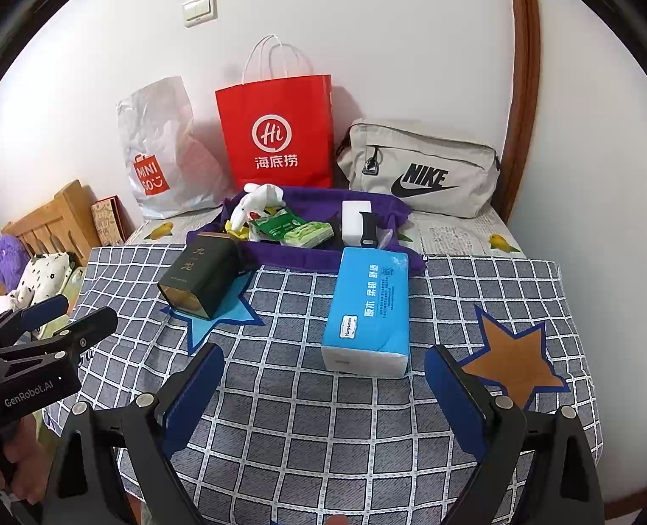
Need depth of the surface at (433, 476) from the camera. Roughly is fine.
168 mm
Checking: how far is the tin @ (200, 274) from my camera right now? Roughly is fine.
322 mm
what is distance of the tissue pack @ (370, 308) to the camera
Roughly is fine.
271 mm
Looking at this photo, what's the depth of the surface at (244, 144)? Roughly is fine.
511 mm
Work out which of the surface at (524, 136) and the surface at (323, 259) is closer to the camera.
The surface at (323, 259)
